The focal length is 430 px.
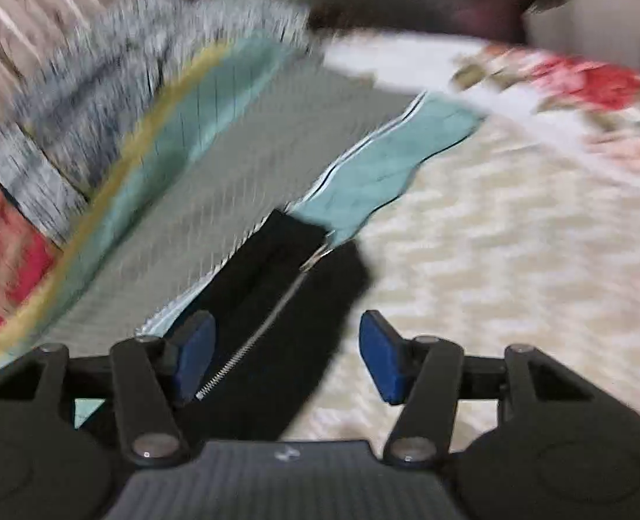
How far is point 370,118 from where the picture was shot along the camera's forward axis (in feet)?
1.545

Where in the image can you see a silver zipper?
[252, 339]

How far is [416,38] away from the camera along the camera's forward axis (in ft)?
1.770

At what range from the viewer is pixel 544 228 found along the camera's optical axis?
0.963ft

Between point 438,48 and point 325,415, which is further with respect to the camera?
point 438,48

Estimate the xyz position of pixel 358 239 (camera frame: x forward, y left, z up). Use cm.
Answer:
(37.9, -3.4, 1.8)

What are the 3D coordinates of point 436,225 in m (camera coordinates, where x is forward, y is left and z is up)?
(0.346, -0.096, 0.027)

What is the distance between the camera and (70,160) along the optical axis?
62.6cm

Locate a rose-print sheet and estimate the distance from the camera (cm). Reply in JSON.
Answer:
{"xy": [586, 87], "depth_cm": 34.5}

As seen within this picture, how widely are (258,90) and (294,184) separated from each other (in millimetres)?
266

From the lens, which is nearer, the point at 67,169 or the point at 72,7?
the point at 67,169

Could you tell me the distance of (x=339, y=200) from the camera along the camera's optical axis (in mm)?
419

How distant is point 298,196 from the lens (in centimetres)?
45.4

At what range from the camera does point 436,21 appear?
53.6 cm

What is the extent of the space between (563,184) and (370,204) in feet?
0.574

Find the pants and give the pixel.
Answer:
(287, 309)

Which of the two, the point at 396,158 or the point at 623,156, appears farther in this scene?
the point at 396,158

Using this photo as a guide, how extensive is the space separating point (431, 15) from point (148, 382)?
0.620 meters

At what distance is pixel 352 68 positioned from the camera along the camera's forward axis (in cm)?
56.5

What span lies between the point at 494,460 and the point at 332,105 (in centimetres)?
52.5
